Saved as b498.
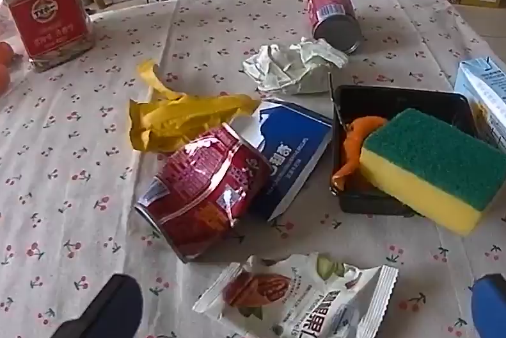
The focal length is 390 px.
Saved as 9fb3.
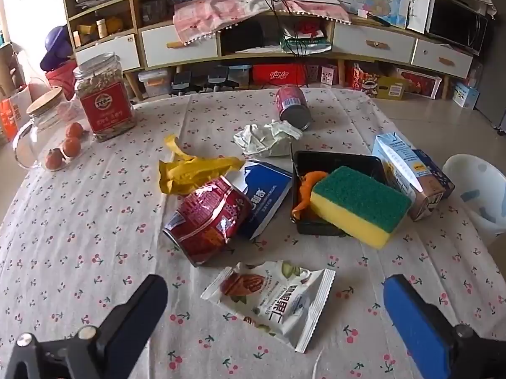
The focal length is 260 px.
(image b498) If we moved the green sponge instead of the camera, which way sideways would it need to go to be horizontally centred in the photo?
left
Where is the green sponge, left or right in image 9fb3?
right
